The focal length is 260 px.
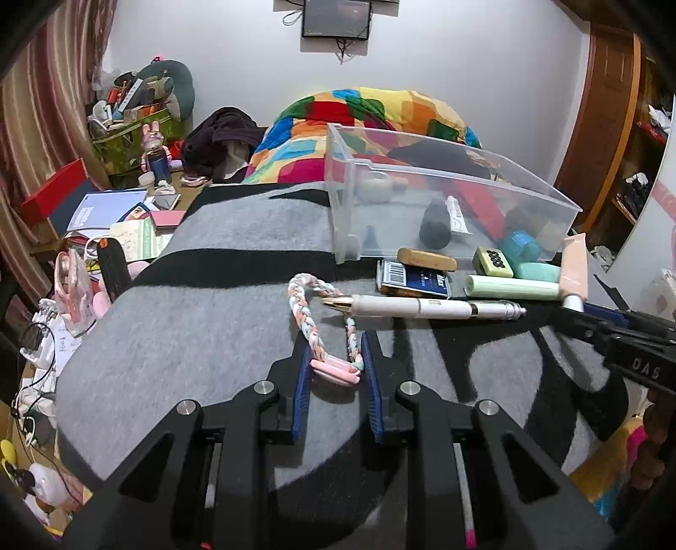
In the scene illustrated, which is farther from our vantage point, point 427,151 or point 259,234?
point 427,151

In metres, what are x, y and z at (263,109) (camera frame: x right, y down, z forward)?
(-0.501, -1.088, 1.433)

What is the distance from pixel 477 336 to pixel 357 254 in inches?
3.99

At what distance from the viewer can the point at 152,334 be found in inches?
4.73

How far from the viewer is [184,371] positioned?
0.109m

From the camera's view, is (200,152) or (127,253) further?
(200,152)

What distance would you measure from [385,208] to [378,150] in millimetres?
156

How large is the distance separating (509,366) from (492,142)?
7.119ft

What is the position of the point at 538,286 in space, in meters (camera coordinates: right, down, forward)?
(0.159, 0.011, 0.162)

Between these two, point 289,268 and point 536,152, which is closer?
point 289,268

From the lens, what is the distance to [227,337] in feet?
0.425

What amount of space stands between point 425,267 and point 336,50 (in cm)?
169.6

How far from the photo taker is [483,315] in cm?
14.4

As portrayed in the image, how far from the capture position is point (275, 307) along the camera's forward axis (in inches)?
5.91

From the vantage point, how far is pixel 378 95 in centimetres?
76.9

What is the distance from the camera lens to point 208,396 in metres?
0.101

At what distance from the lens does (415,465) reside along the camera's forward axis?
0.048m

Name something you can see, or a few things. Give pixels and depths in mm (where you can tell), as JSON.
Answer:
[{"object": "pale green tube", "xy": [511, 288], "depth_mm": 161}, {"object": "colourful quilt", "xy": [359, 110], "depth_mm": 747}, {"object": "white pen", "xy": [423, 307], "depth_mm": 138}, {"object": "teal tape roll", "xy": [522, 248], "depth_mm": 174}, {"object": "tan eraser", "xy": [427, 258], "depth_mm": 170}, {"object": "braided pastel cord", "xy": [305, 280]}]
